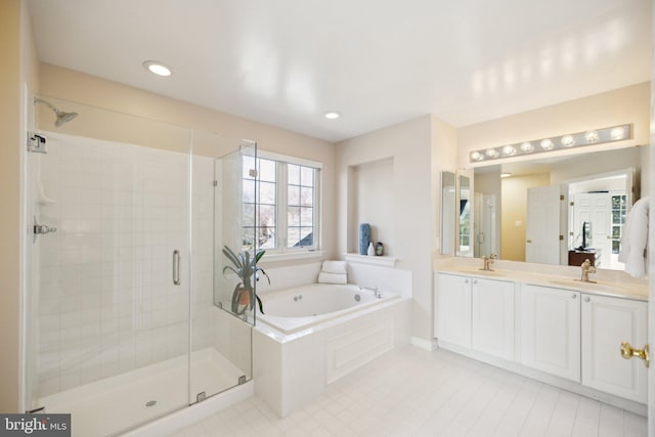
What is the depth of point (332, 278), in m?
3.60
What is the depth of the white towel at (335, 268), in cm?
368.8
